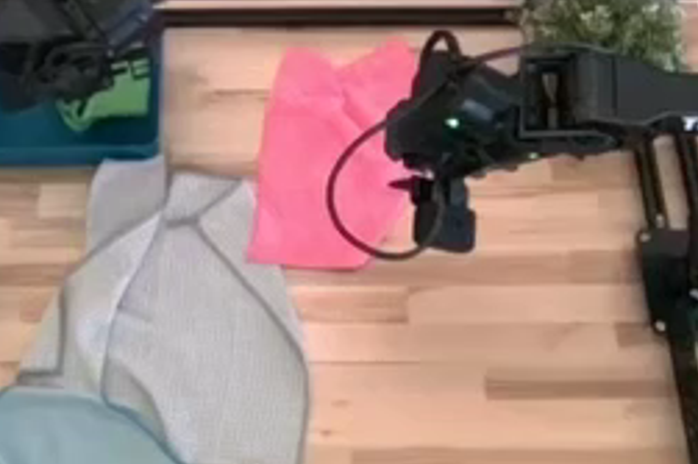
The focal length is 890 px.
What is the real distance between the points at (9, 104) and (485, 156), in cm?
52.7
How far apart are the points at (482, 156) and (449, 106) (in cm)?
10.0
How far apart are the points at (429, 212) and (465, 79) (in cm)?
16.0
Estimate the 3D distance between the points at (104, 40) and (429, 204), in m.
0.35
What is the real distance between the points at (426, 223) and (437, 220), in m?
0.01
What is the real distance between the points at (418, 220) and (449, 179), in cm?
5.1
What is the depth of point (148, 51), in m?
1.00
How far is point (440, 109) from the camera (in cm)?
69.2
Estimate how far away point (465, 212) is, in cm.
81.3
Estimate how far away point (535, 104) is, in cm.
69.6
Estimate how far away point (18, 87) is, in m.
0.98
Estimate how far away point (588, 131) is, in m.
0.67
